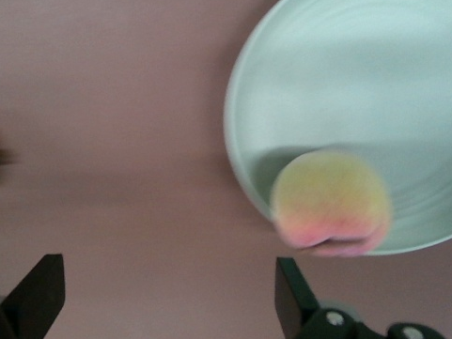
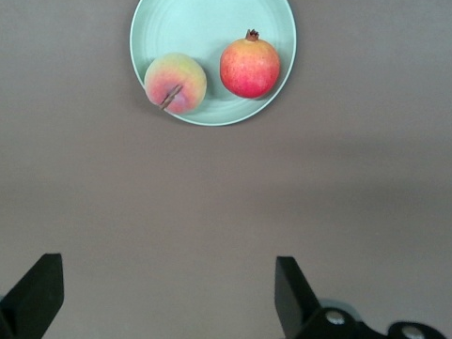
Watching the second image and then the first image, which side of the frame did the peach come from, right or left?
left
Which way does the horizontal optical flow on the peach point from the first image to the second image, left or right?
left
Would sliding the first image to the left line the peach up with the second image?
yes
